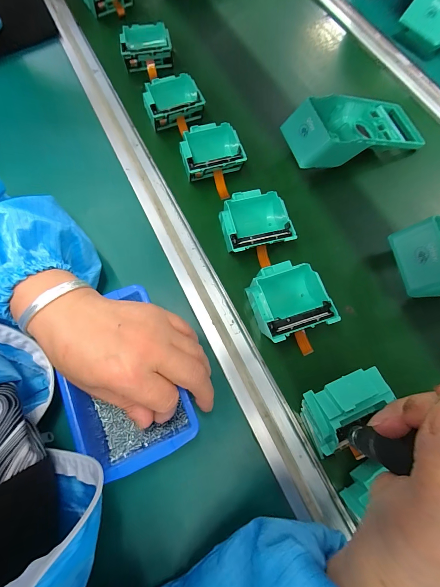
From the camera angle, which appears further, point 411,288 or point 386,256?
point 386,256

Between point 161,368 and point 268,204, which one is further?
point 268,204

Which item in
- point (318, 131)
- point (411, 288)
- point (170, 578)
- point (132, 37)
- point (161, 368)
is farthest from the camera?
point (132, 37)

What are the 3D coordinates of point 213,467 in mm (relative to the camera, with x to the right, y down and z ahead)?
(-6, 167, 271)

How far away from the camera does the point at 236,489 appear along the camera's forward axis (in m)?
0.265

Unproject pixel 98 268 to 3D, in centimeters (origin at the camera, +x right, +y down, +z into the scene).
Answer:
(-13.2, -2.7, 30.5)

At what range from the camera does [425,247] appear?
29.8cm

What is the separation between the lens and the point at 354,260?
1.150 feet

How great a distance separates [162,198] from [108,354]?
0.233 metres

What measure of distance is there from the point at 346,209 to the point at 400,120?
0.536 ft

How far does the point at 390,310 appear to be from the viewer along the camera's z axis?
329 mm

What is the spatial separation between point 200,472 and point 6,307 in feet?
0.747

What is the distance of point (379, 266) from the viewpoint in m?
0.347

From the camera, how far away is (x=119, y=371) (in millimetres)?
197

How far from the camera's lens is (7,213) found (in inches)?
9.29

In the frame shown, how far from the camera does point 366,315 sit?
0.324 m

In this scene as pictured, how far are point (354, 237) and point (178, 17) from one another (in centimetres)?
52.5

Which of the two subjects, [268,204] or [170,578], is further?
[268,204]

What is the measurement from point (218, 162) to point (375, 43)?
38.2 centimetres

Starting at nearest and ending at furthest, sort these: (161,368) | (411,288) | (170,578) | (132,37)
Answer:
(161,368)
(170,578)
(411,288)
(132,37)

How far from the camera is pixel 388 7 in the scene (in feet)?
1.725

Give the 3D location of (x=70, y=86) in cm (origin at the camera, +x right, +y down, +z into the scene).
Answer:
(-23.6, -32.6, 44.5)

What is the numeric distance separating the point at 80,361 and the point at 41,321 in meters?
0.048
